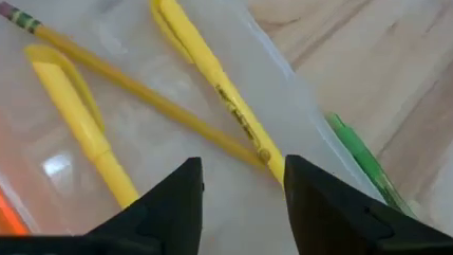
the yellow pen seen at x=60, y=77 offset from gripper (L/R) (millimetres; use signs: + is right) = -86
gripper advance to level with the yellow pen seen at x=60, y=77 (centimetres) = 6.4
